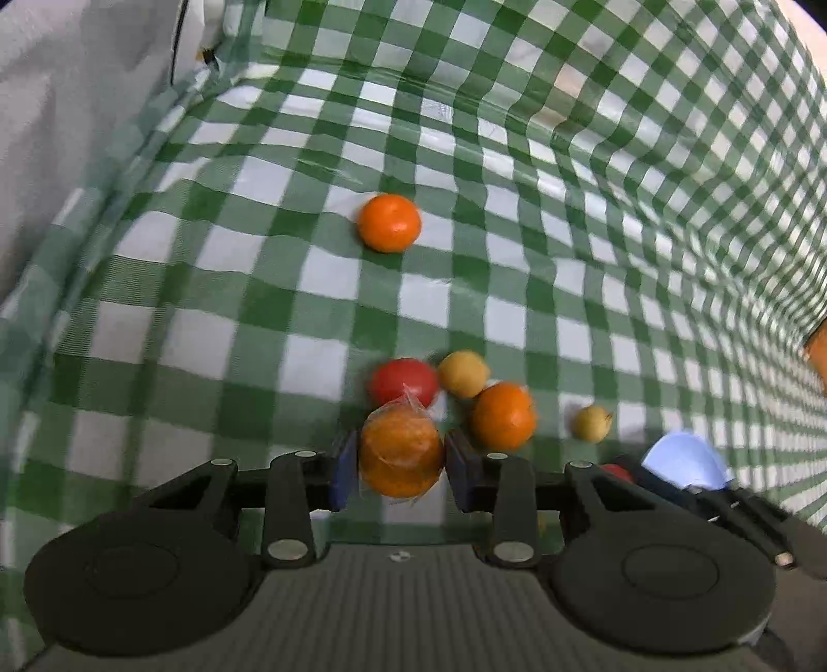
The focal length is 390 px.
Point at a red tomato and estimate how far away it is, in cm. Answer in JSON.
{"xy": [406, 371], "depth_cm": 19.2}
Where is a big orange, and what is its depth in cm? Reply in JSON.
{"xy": [388, 225], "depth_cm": 22.6}
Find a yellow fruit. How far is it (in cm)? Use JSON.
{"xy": [463, 371], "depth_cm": 21.0}
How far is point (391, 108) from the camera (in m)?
0.319
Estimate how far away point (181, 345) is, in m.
0.169
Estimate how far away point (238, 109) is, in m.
0.258
